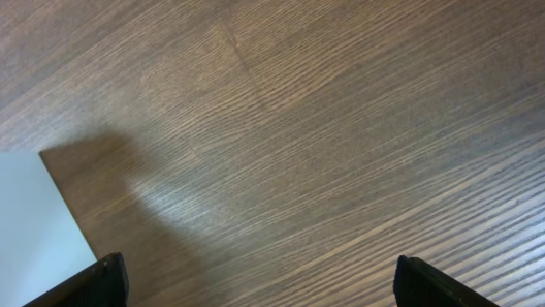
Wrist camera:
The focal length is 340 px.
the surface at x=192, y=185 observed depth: 30 cm
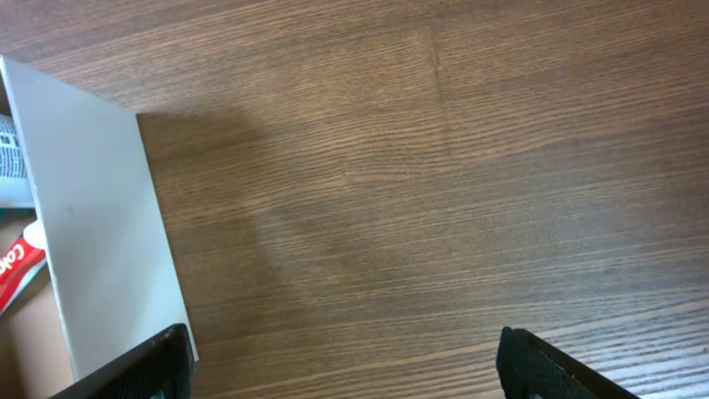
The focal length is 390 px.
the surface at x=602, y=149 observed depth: 26 cm
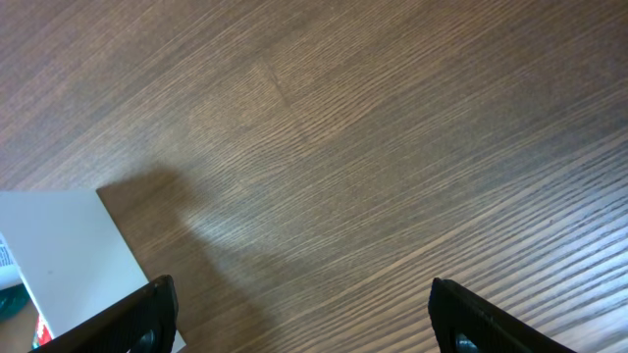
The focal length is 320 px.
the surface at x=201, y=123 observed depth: 31 cm
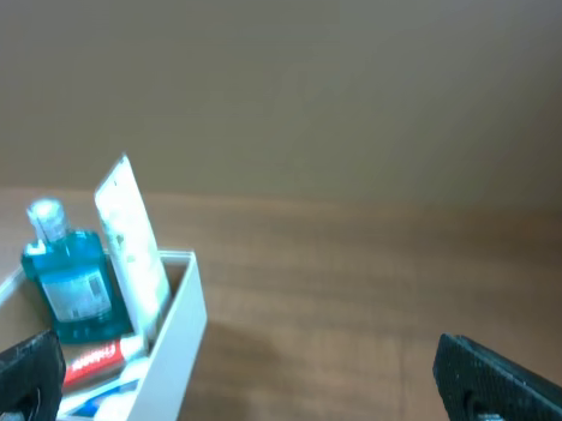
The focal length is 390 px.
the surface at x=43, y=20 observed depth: 58 cm
